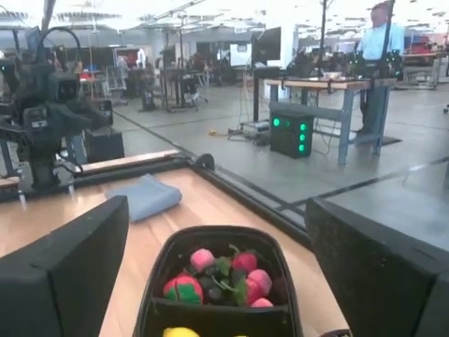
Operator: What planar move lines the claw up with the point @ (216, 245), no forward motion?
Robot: right: 3.1cm, down: 20.0cm
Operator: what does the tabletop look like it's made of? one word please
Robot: wood
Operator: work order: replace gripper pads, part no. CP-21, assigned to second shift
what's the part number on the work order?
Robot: CP-21
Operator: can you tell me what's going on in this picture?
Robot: a gripper's dark jaws are over a wooden surface with a black container of colorful fruit-like items, in a big workshop with more equipment and a person in the background.
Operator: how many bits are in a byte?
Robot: eight bits
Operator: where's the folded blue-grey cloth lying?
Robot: on the wooden tabletop
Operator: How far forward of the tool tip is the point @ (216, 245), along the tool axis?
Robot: 27.3cm
